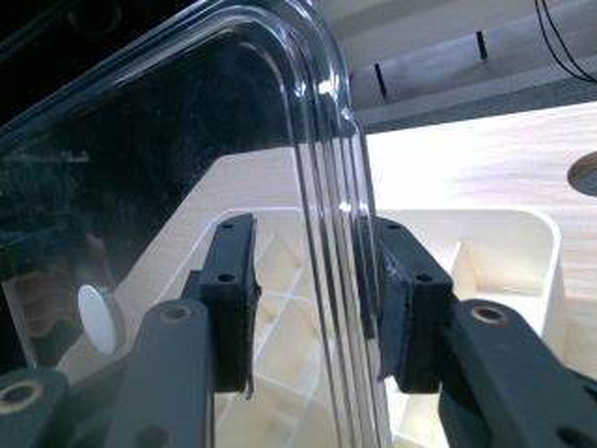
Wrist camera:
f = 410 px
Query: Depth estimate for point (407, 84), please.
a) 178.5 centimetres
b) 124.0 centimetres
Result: a)
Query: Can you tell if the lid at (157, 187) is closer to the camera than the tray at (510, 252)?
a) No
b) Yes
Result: b)
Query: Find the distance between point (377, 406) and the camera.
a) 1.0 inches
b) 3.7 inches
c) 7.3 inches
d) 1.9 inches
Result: b)
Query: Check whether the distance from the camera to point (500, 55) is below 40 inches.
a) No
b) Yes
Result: a)
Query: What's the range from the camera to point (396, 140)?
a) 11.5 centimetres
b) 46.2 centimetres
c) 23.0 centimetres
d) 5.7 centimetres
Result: b)
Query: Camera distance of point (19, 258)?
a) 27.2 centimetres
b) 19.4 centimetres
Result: a)
